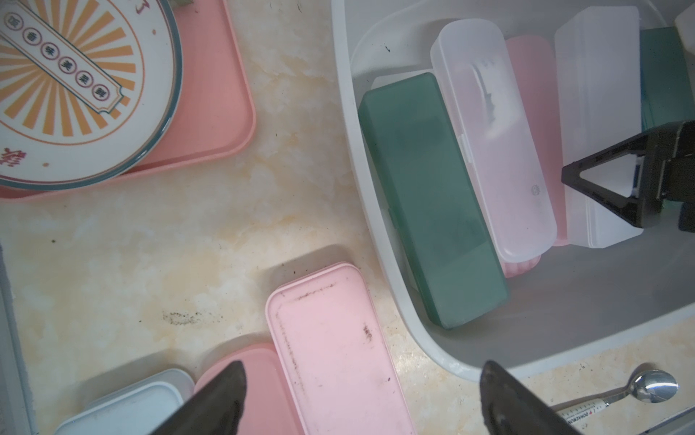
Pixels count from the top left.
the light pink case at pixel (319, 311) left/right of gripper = Left
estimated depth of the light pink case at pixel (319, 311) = 8 in
